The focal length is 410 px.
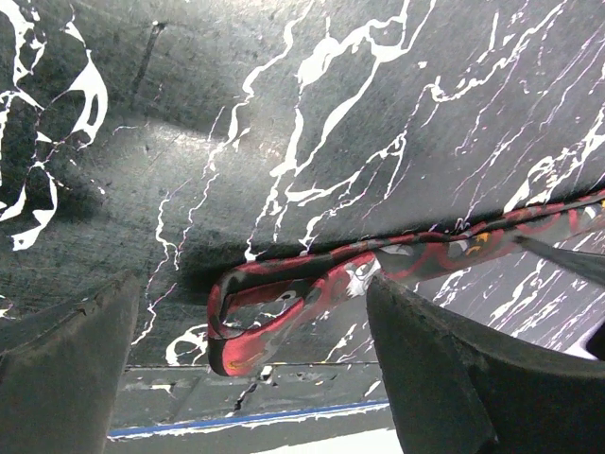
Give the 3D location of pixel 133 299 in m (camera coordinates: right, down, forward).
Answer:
(-0.059, 0.025, 0.138)

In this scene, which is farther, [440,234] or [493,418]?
[440,234]

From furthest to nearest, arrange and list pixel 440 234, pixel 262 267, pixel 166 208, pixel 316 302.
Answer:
pixel 440 234 > pixel 316 302 > pixel 262 267 > pixel 166 208

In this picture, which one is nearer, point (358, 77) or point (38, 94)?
point (38, 94)

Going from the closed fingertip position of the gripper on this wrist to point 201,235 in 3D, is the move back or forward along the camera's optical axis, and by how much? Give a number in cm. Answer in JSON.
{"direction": "forward", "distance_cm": 4.1}

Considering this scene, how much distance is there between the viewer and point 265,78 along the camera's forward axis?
15.9cm

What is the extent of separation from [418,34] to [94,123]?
0.459 ft

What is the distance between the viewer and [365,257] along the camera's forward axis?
0.247 meters

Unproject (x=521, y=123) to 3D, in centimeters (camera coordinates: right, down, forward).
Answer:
(13.2, -6.3, 26.3)

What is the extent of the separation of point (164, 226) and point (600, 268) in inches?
9.03

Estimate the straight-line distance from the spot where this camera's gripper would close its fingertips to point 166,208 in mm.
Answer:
53

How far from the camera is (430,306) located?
0.362 feet

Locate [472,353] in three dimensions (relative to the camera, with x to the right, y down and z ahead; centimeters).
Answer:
(3.2, 2.4, 8.0)

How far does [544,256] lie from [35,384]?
256mm

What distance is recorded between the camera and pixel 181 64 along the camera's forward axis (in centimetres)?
13.9

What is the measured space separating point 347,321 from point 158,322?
14.9 cm

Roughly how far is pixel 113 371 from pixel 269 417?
263 millimetres

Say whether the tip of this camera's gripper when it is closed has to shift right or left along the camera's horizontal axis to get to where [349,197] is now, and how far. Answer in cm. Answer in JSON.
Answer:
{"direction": "right", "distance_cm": 4.4}

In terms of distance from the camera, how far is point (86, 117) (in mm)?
132

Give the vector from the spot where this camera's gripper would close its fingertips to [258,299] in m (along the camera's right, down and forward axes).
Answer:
(-0.005, 0.021, 0.076)

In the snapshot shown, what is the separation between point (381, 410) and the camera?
46.7cm

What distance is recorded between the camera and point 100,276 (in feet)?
0.571

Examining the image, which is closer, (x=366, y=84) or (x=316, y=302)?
(x=366, y=84)

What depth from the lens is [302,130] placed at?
18.3cm

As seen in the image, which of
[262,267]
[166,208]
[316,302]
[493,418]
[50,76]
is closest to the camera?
[493,418]

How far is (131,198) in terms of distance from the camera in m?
0.159

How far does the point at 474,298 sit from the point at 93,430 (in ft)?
1.197
